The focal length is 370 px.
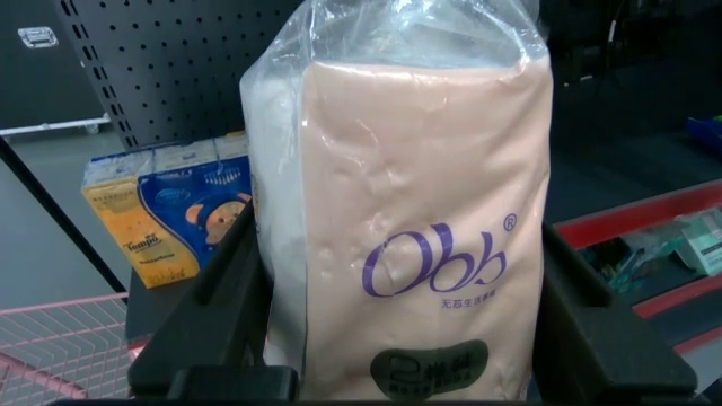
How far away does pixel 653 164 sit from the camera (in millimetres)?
611

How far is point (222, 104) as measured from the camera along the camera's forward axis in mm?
547

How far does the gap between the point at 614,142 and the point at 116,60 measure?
2.584ft

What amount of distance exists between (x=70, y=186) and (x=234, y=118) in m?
1.860

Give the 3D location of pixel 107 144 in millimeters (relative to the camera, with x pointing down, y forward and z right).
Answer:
(-372, 2188, -1495)

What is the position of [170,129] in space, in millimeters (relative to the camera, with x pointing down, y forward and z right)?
(-115, 542, -277)

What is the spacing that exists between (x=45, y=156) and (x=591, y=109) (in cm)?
258.4

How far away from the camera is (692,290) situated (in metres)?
0.916

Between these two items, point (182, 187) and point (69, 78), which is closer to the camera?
point (182, 187)

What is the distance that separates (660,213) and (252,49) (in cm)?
61.4

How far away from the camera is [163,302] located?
38.6cm

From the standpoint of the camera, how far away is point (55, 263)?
1577 mm

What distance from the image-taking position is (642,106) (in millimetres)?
773

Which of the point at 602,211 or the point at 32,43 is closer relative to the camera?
the point at 602,211

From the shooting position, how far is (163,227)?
13.40 inches

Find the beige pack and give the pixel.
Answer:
(428, 226)

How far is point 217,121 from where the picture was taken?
559mm

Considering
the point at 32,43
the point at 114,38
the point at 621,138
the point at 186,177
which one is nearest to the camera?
the point at 186,177
